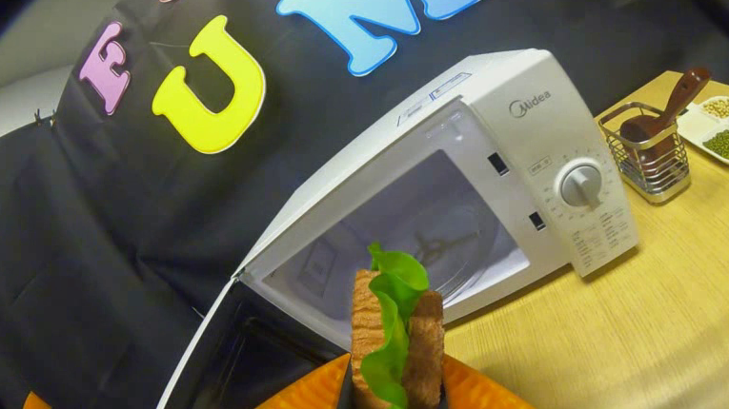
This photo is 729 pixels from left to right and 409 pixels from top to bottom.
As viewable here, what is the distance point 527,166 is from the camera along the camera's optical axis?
0.671ft

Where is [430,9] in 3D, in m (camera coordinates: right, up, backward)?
(0.114, 0.432, -0.471)

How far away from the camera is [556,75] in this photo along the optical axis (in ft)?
0.549

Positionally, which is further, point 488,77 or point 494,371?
point 494,371

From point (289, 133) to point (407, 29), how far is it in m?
0.343

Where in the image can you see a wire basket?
[649, 156]

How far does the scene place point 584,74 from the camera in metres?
0.450

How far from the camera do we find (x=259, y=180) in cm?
68.2

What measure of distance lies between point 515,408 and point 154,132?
0.918m

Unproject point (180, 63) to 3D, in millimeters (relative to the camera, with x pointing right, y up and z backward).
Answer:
(-457, 402, -580)

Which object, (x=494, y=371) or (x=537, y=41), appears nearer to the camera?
(x=494, y=371)

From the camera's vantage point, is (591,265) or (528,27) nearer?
(591,265)

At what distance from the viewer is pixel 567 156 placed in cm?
19.4

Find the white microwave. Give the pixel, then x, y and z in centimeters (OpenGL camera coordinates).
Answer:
[530,127], at (11.6, 6.5, -19.0)

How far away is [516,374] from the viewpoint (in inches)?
8.87

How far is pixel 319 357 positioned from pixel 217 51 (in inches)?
27.60

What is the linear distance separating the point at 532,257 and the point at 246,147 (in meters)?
0.617

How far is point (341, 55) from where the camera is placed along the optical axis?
54.1cm

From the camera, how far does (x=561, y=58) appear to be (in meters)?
0.451
